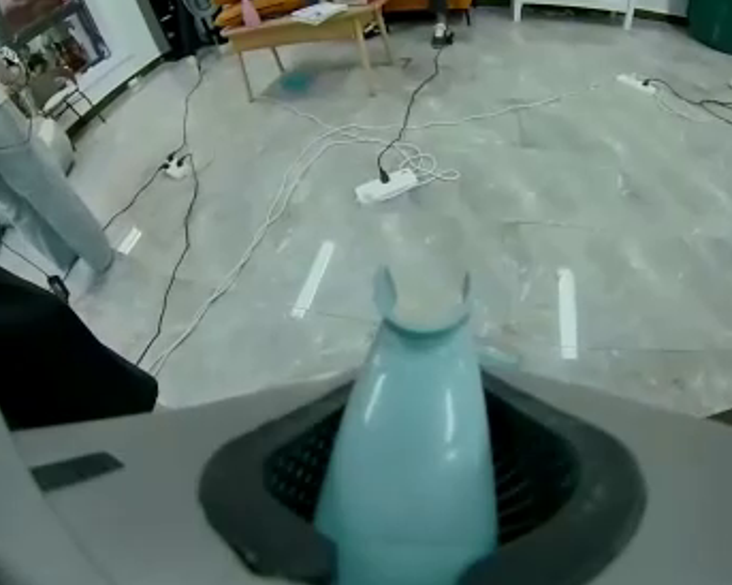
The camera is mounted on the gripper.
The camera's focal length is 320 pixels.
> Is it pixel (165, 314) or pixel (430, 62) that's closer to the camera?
I'd say pixel (165, 314).
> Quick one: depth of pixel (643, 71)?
Maybe 111.0 cm.
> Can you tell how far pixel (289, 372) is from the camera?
Around 88.1 cm.
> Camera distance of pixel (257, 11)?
It's about 124.4 cm away.
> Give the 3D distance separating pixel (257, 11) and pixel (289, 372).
About 165.1 cm apart.
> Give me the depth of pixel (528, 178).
Close to 97.5 cm.
